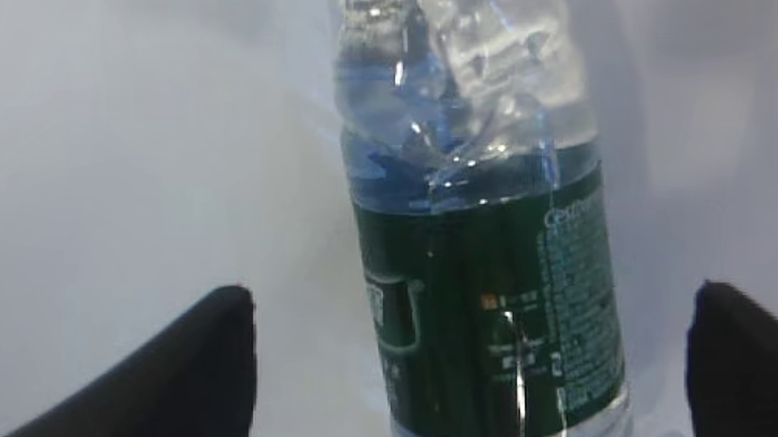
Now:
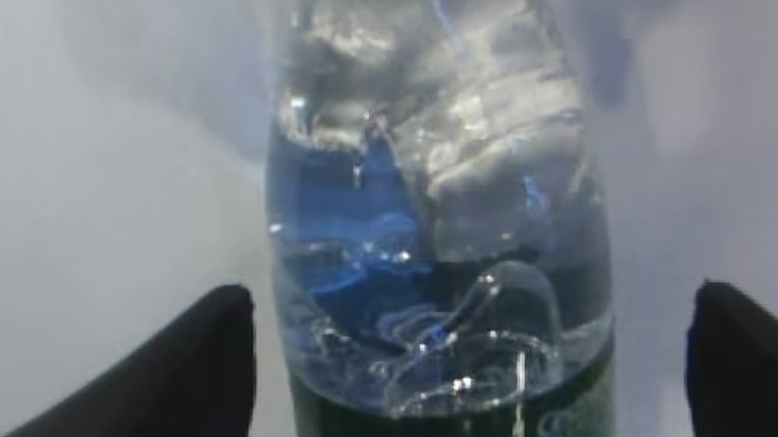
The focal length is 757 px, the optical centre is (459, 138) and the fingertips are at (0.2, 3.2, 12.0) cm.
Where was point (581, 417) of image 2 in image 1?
[576, 218]
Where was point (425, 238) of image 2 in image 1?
[451, 78]
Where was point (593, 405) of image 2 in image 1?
[586, 213]
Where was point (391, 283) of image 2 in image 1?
[428, 114]
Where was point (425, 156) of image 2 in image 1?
[447, 16]
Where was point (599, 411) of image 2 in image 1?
[592, 221]
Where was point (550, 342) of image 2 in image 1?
[549, 154]
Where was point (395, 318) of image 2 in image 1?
[433, 139]
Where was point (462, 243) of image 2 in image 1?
[478, 77]
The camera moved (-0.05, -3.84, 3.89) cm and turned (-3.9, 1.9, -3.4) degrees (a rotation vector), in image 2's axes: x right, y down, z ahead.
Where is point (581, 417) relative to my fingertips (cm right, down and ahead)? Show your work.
Match in image 1: (576, 218)
Lens distortion: small
Corrected for the turn = (576, 218) rotated by (3.9, -1.9, 3.4) degrees = (547, 172)
Shift in y = 172 − 417 = -245 px
Pixels from centre = 172 − 138 = 34 px
Depth = (focal length × move down − pixels from centre × move ahead) ÷ shift = (757 × (-3.84) − 34 × 3.89) ÷ (-245) = (-2906.88 − 132.26) ÷ (-245) = -3039.14 ÷ (-245) = 12.4 cm
Right of the camera = (x − centre x) × depth ÷ focal length = (581 − 459) × 12.4 ÷ 757 = 2.0 cm
Down from the camera = (y − centre y) × depth ÷ focal length = (417 − 138) × 12.4 ÷ 757 = 4.6 cm
From the fingertips = (right, down, depth) − fingertips = (2.0, 4.6, 12.4) − (0.2, 3.2, 12.0) = (1.8, 1.4, 0.4) cm
Between the fingers? maybe
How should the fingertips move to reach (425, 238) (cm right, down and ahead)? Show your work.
Match in image 1: (451, 78)
Lens distortion: small
Corrected for the turn = (451, 78) rotated by (3.9, -1.9, 3.4) degrees = (431, 25)
Shift in y = 25 − 238 = -213 px
Pixels from centre = 25 − 138 = -113 px
Depth = (focal length × move down − pixels from centre × move ahead) ÷ shift = (757 × (-3.84) − (-113) × 3.89) ÷ (-213) = (-2906.88 − (-439.57)) ÷ (-213) = -2467.31 ÷ (-213) = 11.6 cm
Right of the camera = (x − centre x) × depth ÷ focal length = (425 − 459) × 11.6 ÷ 757 = -0.5 cm
Down from the camera = (y − centre y) × depth ÷ focal length = (238 − 138) × 11.6 ÷ 757 = 1.5 cm
From the fingertips = (right, down, depth) − fingertips = (-0.5, 1.5, 11.6) − (0.2, 3.2, 12.0) = (-0.7, -1.7, -0.4) cm
Between the fingers? maybe
